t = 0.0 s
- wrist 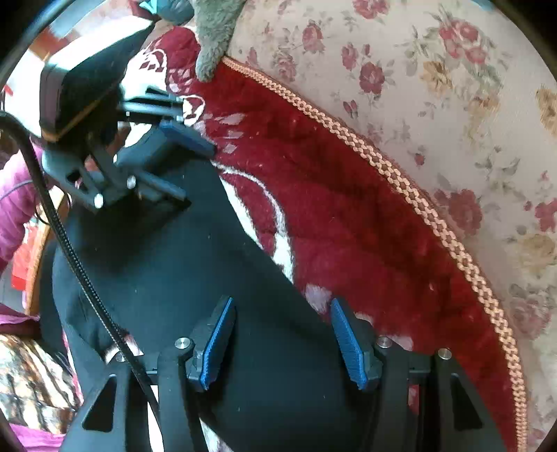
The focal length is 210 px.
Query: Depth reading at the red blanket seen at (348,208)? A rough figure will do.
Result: 132 mm.
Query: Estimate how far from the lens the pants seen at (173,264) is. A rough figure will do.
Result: 144 mm.
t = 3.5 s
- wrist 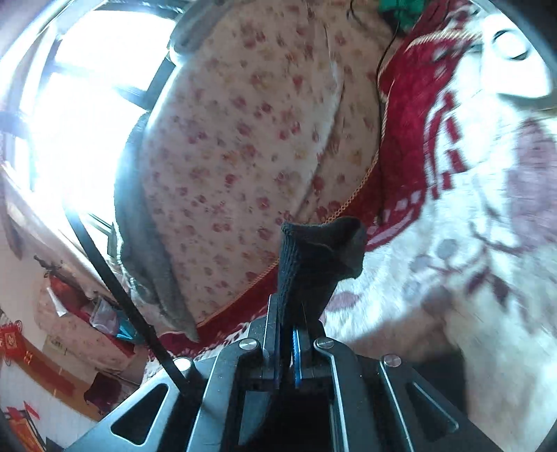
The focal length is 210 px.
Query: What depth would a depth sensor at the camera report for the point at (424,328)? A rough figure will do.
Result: 135 mm.
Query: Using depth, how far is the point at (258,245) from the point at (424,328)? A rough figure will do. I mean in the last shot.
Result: 361 mm.
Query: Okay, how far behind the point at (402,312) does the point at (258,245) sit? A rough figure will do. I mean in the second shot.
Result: 286 mm.
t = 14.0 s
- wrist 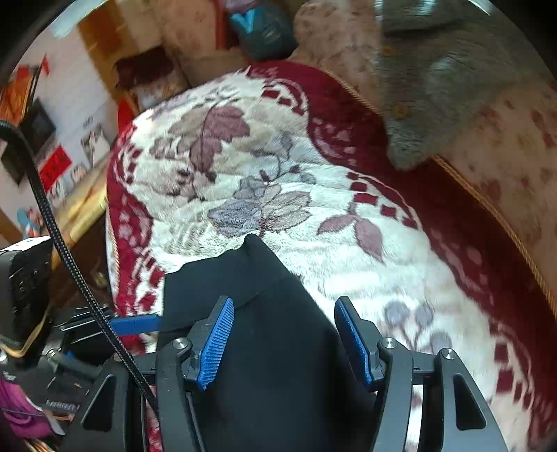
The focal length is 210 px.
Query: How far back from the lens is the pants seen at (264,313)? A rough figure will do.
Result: 138 mm.
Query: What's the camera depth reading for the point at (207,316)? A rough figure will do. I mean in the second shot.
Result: 623 mm.
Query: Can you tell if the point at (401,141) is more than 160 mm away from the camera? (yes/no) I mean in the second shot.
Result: Yes.
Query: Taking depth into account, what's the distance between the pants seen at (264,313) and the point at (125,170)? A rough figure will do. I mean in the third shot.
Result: 360 mm.
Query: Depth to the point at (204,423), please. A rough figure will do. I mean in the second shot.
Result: 41 mm.
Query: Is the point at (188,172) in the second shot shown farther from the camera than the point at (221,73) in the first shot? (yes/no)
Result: Yes.
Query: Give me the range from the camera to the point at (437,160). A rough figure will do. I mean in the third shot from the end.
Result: 79 mm.
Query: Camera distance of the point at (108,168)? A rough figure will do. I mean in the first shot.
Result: 112 mm.
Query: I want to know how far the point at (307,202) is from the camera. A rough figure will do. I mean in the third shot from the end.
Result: 145 mm.
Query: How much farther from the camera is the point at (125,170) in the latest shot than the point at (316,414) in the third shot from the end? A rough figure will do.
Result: 205 mm.
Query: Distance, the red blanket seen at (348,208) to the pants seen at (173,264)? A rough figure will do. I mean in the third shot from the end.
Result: 128 mm.
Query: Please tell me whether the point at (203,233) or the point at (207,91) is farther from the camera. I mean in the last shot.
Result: The point at (207,91).
